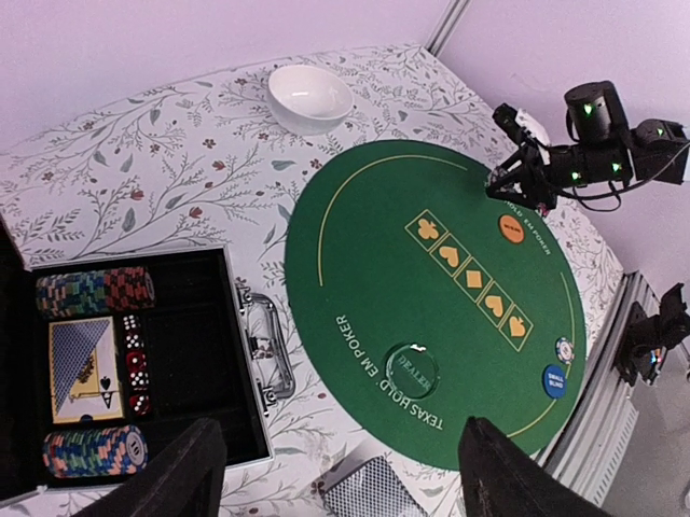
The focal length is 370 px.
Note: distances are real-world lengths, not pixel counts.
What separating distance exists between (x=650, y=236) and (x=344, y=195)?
2.264 ft

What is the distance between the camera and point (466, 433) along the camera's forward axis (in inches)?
3.60

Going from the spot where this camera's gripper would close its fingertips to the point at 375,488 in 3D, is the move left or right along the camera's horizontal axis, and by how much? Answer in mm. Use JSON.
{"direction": "right", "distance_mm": 30}

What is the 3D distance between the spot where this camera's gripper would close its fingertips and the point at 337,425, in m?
0.256

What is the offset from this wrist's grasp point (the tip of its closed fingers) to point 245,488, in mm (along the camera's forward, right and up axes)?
(176, -85, -154)

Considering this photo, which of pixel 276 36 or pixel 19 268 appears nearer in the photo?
pixel 19 268

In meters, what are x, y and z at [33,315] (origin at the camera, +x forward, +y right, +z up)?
(0.240, -0.268, -0.054)

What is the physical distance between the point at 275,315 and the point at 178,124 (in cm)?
28.8

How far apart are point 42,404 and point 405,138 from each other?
22.77 inches

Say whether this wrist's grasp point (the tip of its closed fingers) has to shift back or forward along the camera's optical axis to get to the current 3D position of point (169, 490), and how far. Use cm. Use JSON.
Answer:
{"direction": "back", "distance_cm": 3.4}

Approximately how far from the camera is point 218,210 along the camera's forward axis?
1.290 ft

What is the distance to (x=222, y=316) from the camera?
1.046 ft

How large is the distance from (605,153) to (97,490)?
0.622m

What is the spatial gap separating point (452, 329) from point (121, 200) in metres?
0.408

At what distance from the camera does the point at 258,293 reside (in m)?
0.363

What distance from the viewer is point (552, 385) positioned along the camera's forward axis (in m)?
0.421

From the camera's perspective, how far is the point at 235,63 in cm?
51.5

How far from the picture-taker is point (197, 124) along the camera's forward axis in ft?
1.451

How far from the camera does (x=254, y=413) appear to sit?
0.899 feet

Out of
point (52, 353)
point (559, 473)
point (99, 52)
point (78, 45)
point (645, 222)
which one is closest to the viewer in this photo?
point (52, 353)

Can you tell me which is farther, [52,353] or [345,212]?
[345,212]

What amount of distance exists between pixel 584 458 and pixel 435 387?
11.12 inches

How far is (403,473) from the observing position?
0.318 metres

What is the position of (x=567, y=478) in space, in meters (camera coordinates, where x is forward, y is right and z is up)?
(0.363, 0.301, -0.301)

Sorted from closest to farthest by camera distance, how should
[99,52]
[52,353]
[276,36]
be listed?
[52,353]
[99,52]
[276,36]

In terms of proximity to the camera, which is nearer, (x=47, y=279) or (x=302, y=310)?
(x=47, y=279)

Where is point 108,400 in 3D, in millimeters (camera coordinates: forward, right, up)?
(242, -190, -119)
